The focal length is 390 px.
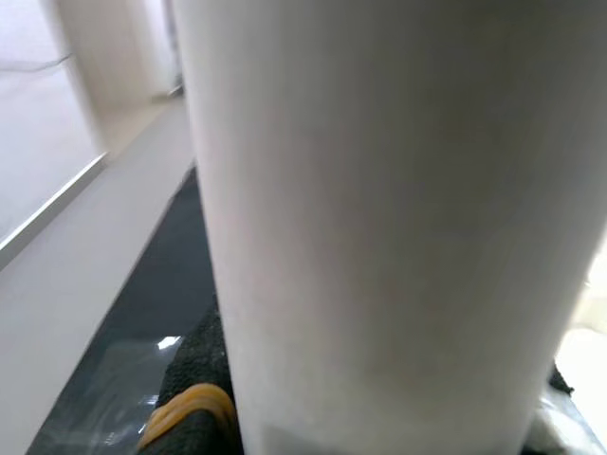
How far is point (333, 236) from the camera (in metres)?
0.050

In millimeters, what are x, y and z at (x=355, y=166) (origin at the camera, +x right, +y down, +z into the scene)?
(7, -7, 47)

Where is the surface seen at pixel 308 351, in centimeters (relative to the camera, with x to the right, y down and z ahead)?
(0.1, 1.9, 5.7)

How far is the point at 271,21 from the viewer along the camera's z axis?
0.148ft

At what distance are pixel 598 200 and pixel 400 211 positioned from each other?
2.8 cm

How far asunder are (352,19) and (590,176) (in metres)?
0.036

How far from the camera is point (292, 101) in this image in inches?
1.85

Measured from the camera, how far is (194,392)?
0.061 m

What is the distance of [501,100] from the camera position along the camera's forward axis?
0.045 m

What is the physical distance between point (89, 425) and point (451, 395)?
337 millimetres

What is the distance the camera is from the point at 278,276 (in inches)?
2.13

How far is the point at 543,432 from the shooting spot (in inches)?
2.49

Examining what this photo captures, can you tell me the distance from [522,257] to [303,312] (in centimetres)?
3.0

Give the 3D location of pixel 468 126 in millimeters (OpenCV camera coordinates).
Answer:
(20, -11, 45)

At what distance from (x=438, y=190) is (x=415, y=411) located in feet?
0.118

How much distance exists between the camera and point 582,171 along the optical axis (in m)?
0.048

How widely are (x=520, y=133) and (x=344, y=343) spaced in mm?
36

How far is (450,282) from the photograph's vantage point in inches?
1.96
